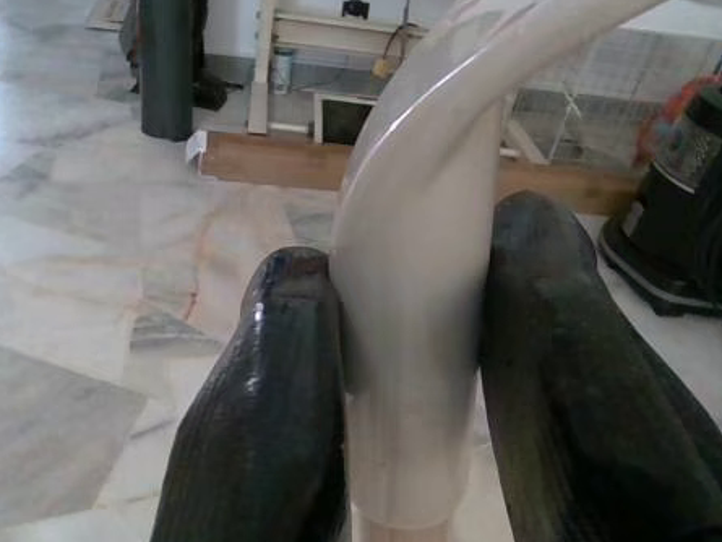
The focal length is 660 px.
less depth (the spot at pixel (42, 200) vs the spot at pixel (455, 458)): the spot at pixel (455, 458)
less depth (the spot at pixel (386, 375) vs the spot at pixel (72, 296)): the spot at pixel (386, 375)
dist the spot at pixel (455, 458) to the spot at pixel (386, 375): 2.9 cm
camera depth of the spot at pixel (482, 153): 7.4 cm
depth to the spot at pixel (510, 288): 8.4 cm
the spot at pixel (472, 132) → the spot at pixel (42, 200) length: 142.2 cm
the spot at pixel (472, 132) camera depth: 7.0 cm
